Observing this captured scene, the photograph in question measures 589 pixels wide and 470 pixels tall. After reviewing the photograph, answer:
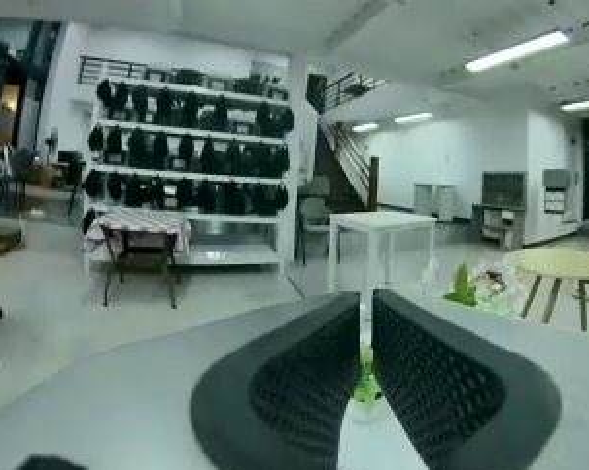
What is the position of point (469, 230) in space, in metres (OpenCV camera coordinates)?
(3.061, 0.056, 4.701)

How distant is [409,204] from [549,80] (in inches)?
145.41

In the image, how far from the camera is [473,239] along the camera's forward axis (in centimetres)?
464.2

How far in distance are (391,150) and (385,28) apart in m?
3.563

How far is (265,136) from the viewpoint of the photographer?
10.046 feet

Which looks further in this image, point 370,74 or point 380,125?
point 380,125

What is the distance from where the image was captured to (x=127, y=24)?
2.776m

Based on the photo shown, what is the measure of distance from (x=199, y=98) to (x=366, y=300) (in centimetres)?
257.4

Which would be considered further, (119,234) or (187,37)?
(187,37)

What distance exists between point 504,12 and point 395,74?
1971 millimetres

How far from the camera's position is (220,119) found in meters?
2.885

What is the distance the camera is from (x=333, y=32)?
9.932 feet

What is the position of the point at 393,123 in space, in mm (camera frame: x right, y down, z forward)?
(2140, -2402, 5834)

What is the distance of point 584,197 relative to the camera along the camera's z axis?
14.161 ft

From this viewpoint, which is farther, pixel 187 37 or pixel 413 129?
pixel 413 129

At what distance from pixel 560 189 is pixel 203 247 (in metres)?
5.075

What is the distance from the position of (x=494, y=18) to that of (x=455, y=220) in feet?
12.985

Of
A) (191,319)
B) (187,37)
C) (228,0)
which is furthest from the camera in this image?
(187,37)

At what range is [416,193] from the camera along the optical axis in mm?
5761

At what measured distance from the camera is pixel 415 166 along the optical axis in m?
5.647

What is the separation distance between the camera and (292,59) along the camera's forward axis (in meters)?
3.291

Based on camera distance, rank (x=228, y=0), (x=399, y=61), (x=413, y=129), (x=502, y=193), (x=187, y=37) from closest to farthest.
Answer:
(x=228, y=0), (x=187, y=37), (x=399, y=61), (x=502, y=193), (x=413, y=129)

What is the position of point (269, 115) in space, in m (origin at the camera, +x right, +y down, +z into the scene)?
(-0.302, -1.227, 2.939)
